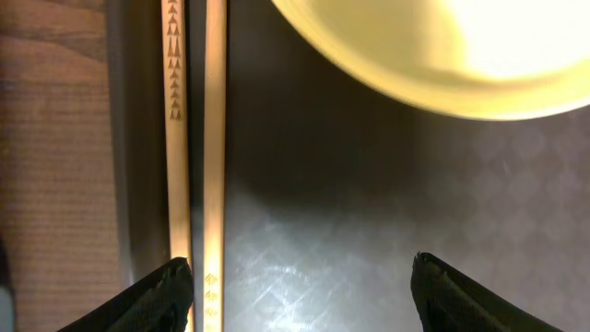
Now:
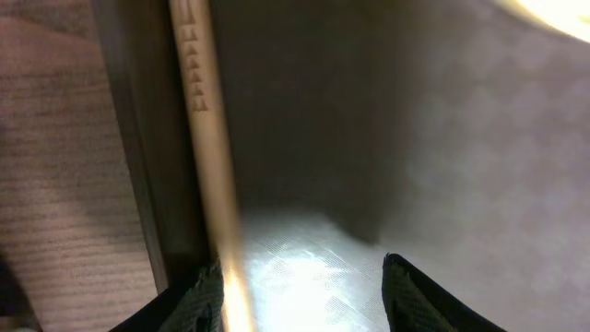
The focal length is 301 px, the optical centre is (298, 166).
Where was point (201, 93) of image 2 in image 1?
[178, 106]
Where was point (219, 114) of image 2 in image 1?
[190, 124]
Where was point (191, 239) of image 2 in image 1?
[157, 221]
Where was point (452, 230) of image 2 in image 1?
[382, 243]
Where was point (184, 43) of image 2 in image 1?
[170, 70]
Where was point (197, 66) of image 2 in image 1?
[177, 87]
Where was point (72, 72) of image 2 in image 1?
[89, 84]
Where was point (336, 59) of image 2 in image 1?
[285, 91]
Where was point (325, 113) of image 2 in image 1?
[275, 132]
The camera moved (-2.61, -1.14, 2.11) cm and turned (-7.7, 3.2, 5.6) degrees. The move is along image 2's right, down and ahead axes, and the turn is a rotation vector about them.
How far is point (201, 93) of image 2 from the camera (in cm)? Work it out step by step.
Match in image 1: (178, 106)
Lens distortion: small
Without the rotation = (178, 106) rotated by (7.7, -3.2, -5.6) degrees = (146, 74)
Parallax in x = 146 - 201 = -55 px
Pixels from centre = 146 - 298 = -152 px
Depth = (focal length * move right - pixels from centre * move ahead) / parallax = (301 * (-2.61) - (-152) * 2.11) / (-55) = (-785.61 - (-320.72)) / (-55) = -464.89 / (-55) = 8.5 cm
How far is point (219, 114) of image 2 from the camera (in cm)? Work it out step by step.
Match in image 1: (190, 124)
Lens distortion: small
Without the rotation = (190, 124) rotated by (7.7, -3.2, -5.6) degrees = (162, 93)
Parallax in x = 162 - 219 = -57 px
Pixels from centre = 162 - 298 = -136 px
Depth = (focal length * move right - pixels from centre * move ahead) / parallax = (301 * (-2.61) - (-136) * 2.11) / (-57) = (-785.61 - (-286.96)) / (-57) = -498.65 / (-57) = 8.7 cm
